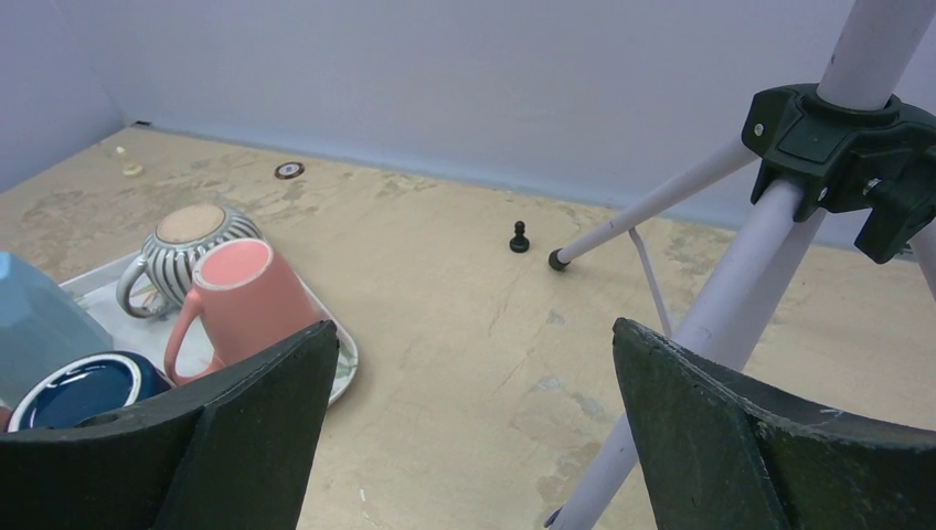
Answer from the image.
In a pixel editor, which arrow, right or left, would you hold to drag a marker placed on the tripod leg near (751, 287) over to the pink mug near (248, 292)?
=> Left.
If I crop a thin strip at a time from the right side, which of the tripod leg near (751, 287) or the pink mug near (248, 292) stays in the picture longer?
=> The pink mug.
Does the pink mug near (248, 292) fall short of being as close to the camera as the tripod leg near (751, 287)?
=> Yes.
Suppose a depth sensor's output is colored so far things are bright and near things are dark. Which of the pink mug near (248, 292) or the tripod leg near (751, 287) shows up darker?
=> The tripod leg.
